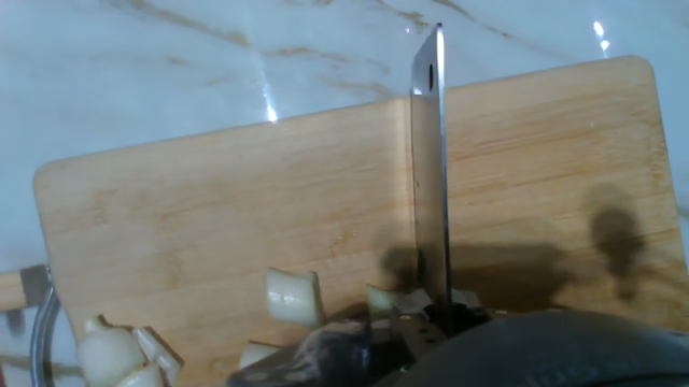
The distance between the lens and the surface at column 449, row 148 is 0.261 metres.
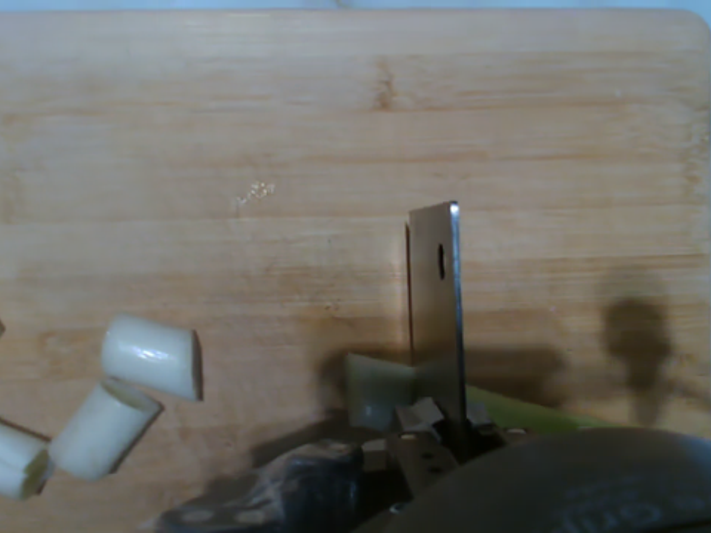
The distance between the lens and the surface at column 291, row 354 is 0.260 metres.
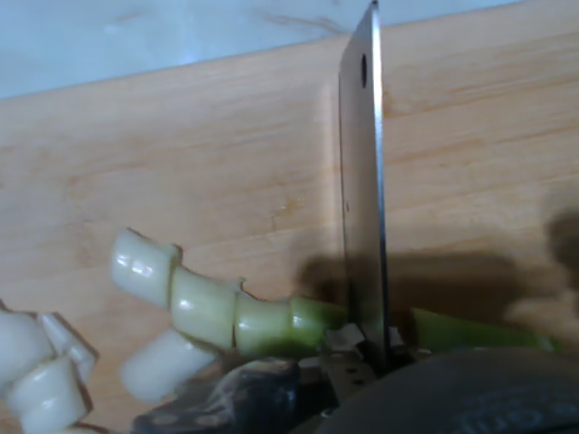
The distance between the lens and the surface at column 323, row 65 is 0.239 metres.
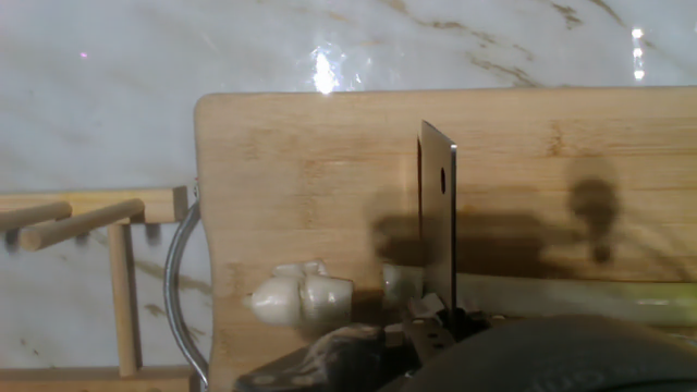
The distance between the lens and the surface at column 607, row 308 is 0.285 metres.
